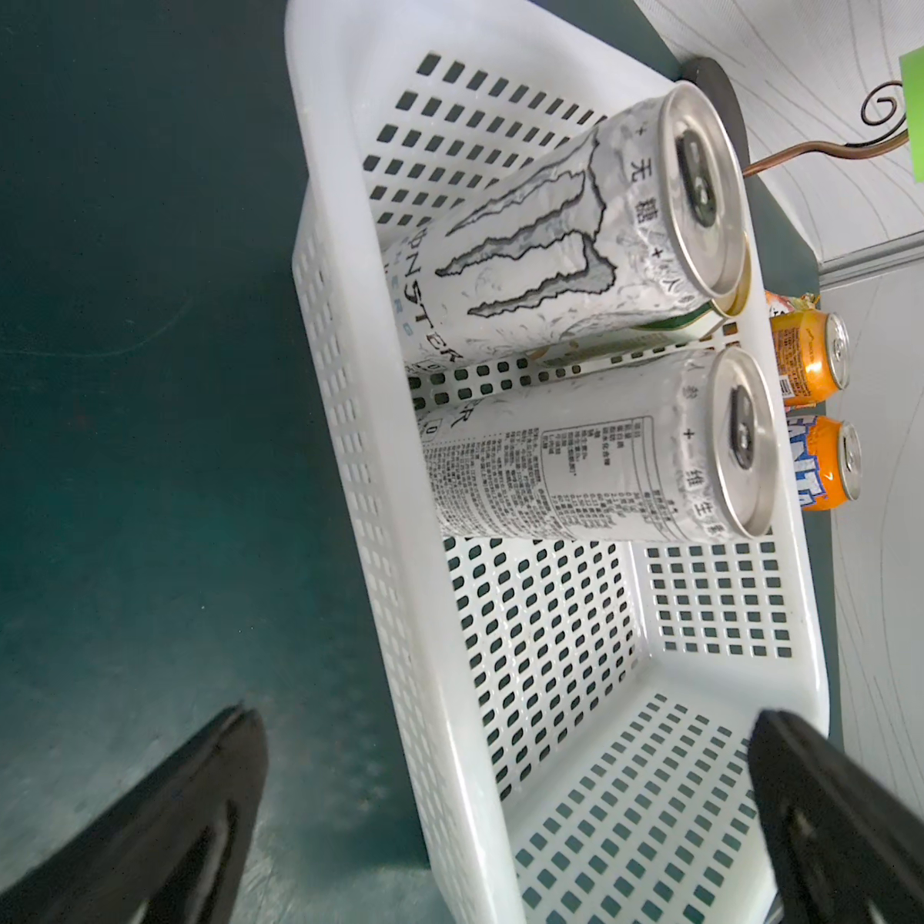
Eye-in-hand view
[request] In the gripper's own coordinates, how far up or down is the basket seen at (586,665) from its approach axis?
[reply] down: 16.2 cm
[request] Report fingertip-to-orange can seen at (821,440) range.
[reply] roughly 33.7 cm
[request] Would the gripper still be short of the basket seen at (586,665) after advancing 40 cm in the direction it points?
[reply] no
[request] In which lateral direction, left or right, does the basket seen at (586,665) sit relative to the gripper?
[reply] right
